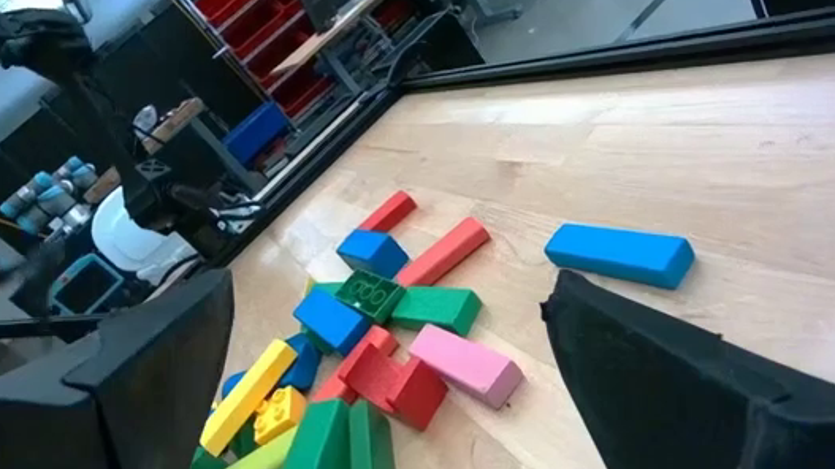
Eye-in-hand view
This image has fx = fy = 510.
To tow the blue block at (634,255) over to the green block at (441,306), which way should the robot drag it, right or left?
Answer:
left
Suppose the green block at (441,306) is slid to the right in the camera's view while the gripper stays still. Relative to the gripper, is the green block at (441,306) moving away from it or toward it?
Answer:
away from it
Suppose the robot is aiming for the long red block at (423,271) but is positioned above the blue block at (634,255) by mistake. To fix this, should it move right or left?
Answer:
left
